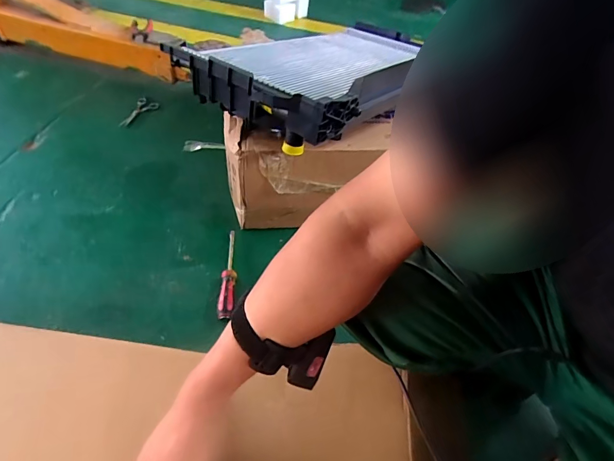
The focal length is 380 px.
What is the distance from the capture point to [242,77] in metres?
0.645

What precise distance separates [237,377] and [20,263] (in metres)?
0.607

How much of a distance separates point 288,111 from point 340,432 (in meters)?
0.472

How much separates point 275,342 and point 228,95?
51.4 cm

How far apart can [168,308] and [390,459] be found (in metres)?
0.460

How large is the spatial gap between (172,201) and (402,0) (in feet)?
5.768

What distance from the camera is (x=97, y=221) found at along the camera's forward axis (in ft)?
2.615

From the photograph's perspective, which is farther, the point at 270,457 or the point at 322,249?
the point at 270,457

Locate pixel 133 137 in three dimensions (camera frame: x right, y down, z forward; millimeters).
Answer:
(-463, -247, 1017)

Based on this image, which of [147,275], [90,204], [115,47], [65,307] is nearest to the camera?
[65,307]

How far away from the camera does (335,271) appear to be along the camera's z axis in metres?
0.331

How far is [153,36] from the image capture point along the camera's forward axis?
108.6 centimetres

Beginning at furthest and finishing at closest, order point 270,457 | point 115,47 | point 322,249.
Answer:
point 115,47 → point 270,457 → point 322,249

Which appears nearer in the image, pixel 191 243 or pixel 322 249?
pixel 322 249

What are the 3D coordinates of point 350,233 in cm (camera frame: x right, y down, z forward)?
(3.7, 0.3, 32.3)

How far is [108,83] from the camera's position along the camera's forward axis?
111.5 cm

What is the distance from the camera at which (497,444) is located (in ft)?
2.009

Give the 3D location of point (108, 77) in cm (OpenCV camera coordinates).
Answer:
(-58.8, -45.5, 113.0)

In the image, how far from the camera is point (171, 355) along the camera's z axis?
0.507 m

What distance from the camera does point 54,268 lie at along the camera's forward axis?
2.355 ft

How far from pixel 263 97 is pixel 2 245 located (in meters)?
0.602

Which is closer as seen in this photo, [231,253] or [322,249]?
[322,249]

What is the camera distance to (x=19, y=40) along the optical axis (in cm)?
122.8
